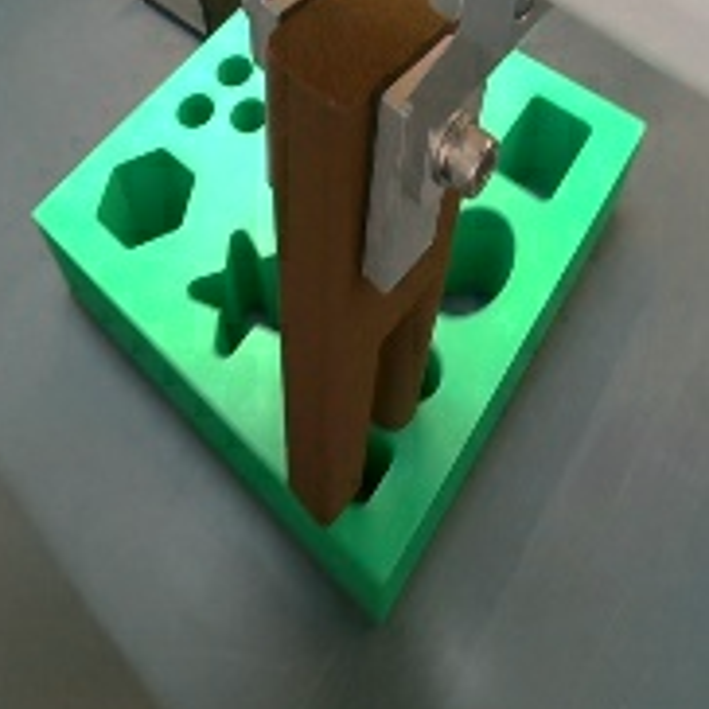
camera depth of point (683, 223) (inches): 14
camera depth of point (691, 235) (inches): 14
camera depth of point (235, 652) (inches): 11
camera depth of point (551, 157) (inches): 14
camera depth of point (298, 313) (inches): 6
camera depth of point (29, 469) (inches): 12
